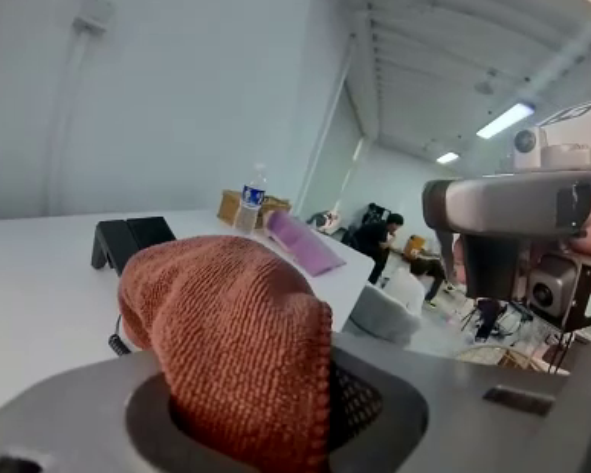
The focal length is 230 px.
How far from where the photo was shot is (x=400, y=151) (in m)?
4.681

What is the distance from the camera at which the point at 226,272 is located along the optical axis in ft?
0.275

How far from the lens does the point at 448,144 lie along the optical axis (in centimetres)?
393.9

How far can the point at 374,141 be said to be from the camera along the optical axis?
187.17 inches

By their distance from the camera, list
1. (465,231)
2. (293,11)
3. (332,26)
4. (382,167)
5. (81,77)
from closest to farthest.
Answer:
(465,231)
(81,77)
(293,11)
(332,26)
(382,167)

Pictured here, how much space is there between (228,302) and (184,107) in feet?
2.705

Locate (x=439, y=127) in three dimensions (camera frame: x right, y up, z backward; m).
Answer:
(2.542, 1.836, -3.467)

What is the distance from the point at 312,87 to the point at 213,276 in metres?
1.772

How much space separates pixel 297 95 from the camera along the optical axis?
52.42 inches

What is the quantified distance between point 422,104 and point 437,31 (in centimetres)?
169.2

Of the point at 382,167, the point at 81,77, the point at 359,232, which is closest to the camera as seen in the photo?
the point at 81,77

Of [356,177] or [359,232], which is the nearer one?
[359,232]

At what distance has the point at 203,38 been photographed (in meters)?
0.579

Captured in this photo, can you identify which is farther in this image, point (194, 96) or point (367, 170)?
point (367, 170)

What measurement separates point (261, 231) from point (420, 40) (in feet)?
7.972

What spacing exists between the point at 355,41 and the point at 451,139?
3.026m

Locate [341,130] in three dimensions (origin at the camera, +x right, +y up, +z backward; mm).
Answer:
(679, 1506, -3084)

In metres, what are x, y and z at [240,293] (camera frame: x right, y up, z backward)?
(-0.019, -0.020, -0.077)

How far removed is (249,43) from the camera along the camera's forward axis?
2.510 ft

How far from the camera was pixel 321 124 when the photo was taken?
6.329ft

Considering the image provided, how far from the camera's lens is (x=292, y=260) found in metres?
0.654

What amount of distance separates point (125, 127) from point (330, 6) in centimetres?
163.8

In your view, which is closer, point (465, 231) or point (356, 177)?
point (465, 231)
